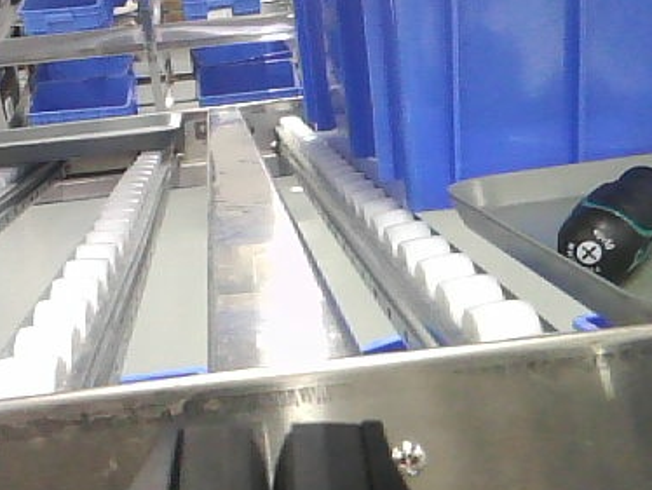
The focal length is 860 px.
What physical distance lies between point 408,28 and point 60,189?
0.598 meters

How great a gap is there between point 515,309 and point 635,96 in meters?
0.211

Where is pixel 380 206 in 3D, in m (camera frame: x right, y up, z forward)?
(0.032, 0.022, 0.506)

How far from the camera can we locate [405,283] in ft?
1.317

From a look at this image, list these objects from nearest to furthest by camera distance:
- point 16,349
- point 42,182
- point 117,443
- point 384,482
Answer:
point 384,482 → point 117,443 → point 16,349 → point 42,182

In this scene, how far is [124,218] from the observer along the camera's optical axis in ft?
1.798

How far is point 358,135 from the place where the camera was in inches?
22.82

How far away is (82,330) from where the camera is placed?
33.8 centimetres

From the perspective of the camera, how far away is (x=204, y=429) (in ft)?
0.343

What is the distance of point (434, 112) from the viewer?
1.492 ft

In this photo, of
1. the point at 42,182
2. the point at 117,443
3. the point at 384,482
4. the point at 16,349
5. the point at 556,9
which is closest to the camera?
the point at 384,482

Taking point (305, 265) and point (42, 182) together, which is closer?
point (305, 265)

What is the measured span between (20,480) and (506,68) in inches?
13.39

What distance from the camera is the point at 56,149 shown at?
0.882 meters

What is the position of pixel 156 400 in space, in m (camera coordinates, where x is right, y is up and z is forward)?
(-0.038, -0.035, 0.191)

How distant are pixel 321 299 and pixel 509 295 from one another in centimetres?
8.3

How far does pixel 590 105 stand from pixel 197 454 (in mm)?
408

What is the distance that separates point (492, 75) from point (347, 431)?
37.2cm

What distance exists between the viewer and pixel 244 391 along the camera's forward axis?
19.5 centimetres

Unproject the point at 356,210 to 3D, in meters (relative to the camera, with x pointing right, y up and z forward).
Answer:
(0.019, 0.021, 0.531)

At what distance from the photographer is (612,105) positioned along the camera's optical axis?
467 mm

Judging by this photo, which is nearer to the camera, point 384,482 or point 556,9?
point 384,482

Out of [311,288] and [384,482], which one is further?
[311,288]
